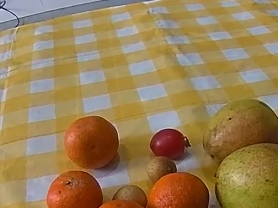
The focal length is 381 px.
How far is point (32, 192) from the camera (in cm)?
32.8
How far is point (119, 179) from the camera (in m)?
0.33
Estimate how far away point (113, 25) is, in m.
0.56
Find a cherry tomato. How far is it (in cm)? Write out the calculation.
Pixel: (168, 143)
Edges: (151, 139), (188, 147)
Size in pixels = √((188 - 151)² + (147 - 139)²) = 38 px
True size ≈ 3.4 cm
Distance = focal length · true size / size in pixels = 381 · 3.4 / 38 = 34.1 cm
